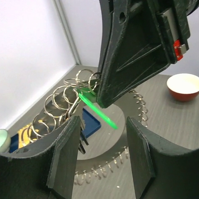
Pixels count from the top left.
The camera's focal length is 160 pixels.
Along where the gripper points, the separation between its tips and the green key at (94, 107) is 0.5 in.
